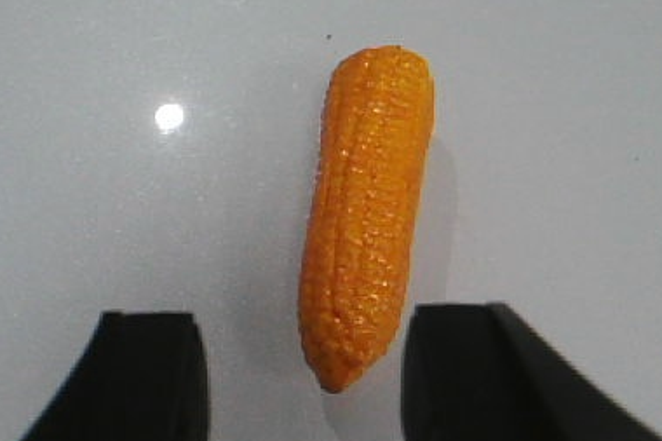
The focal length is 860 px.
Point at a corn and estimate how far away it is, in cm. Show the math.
Position in the image: (375, 129)
Opposite edges: (334, 390), (389, 46)
Size in the image = sqrt((389 - 334)^2 + (390 - 46)^2) = 348 px
True size ≈ 13.4 cm
Depth = focal length * true size / size in the image = 860 * 13.4 / 348 = 33.1 cm
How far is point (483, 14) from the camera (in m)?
0.399
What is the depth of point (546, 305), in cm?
33.1
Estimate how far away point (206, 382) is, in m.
0.109
